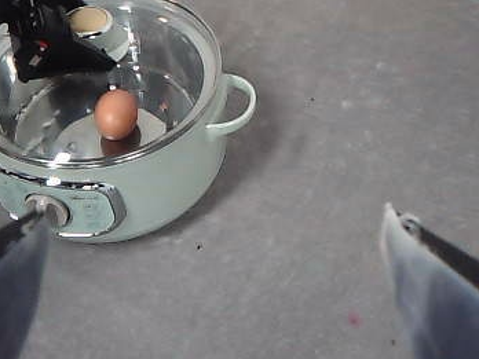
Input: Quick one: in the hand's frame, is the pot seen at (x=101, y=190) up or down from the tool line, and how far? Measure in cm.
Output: It's 17.8 cm down in the gripper's frame.
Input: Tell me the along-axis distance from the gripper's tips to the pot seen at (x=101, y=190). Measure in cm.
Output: Something like 33.8 cm.
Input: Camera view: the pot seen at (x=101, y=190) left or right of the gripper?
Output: Left, no doubt.
